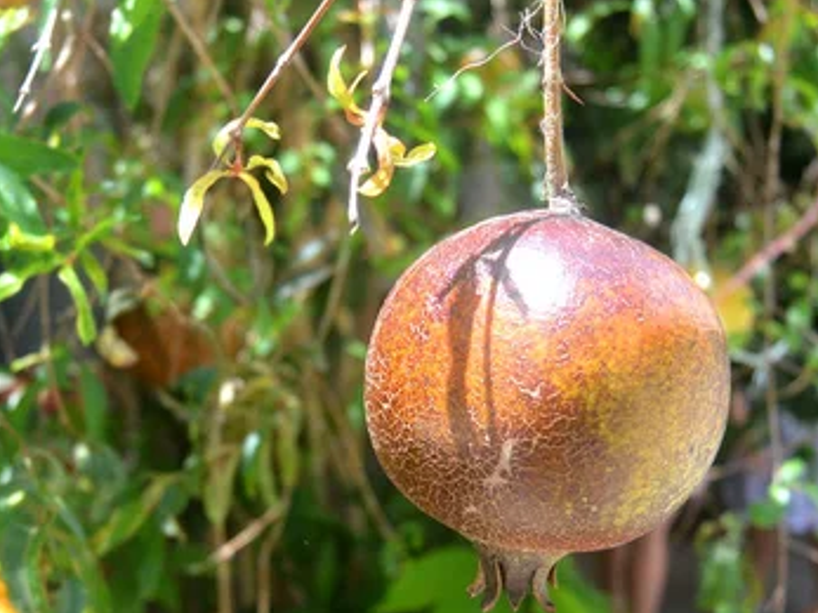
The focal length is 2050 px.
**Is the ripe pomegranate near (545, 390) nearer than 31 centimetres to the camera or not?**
no

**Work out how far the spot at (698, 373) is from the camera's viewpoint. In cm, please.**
In camera coordinates, the spot at (698, 373) has a depth of 52.4 centimetres.

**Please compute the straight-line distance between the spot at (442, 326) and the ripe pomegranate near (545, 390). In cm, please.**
The segment joining the spot at (442, 326) and the ripe pomegranate near (545, 390) has a length of 3.1 centimetres.

